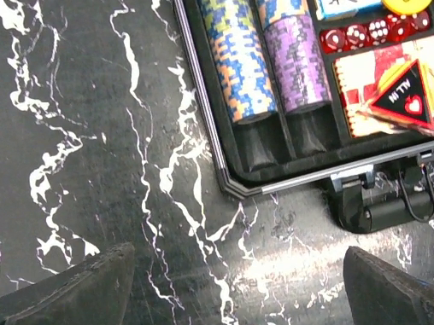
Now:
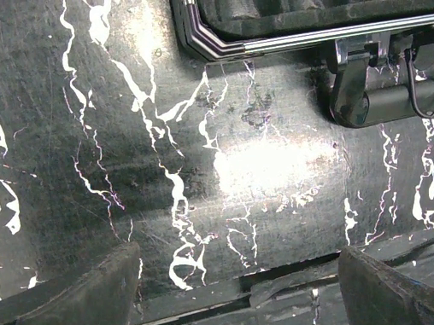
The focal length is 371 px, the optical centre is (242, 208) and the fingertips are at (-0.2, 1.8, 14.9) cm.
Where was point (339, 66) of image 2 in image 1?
[337, 193]
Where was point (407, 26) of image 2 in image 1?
[386, 159]
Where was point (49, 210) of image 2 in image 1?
[130, 312]
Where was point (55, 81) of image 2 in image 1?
[137, 220]
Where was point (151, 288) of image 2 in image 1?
out of view
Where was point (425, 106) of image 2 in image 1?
[421, 212]
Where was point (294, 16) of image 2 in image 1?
[297, 163]
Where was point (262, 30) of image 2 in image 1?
[276, 175]
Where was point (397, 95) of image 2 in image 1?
[395, 205]
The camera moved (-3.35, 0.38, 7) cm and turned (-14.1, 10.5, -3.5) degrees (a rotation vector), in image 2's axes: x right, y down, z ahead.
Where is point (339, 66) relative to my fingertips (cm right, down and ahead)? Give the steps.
Match in image 1: (337, 193)
Lens distortion: small
With the camera's turn undone = (337, 193) rotated by (14.1, -10.5, 3.5) degrees = (273, 104)
Disparity in x = 273 − 339 = -66 px
Pixels from centre = 273 − 242 = 31 px
Depth = (focal length × move right − pixels from centre × move ahead) ÷ disparity = (371 × (-3.35) − 31 × 7) ÷ (-66) = (-1242.85 − 217) ÷ (-66) = -1459.85 ÷ (-66) = 22.1 cm
Right of the camera = (x − centre x) × depth ÷ focal length = (339 − 242) × 22.1 ÷ 371 = 5.8 cm
Down from the camera = (y − centre y) × depth ÷ focal length = (66 − 208) × 22.1 ÷ 371 = -8.5 cm
From the fingertips = (right, down, depth) − fingertips = (5.8, -8.5, 22.1) − (-0.2, 1.8, 14.9) = (6.0, -10.3, 7.2) cm
Would the fingertips close on that exact spot? no
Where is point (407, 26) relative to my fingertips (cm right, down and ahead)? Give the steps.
Match in image 1: (386, 159)
Lens distortion: small
With the camera's turn undone = (386, 159) rotated by (14.1, -10.5, 3.5) degrees = (324, 73)
Disparity in x = 324 − 407 = -83 px
Pixels from centre = 324 − 242 = 82 px
Depth = (focal length × move right − pixels from centre × move ahead) ÷ disparity = (371 × (-3.35) − 82 × 7) ÷ (-83) = (-1242.85 − 574) ÷ (-83) = -1816.85 ÷ (-83) = 21.9 cm
Right of the camera ≈ 9.8 cm
Down from the camera ≈ -10.9 cm
From the fingertips = (right, down, depth) − fingertips = (9.8, -10.9, 21.9) − (-0.2, 1.8, 14.9) = (10.0, -12.7, 7.0) cm
Would the fingertips close on that exact spot? no
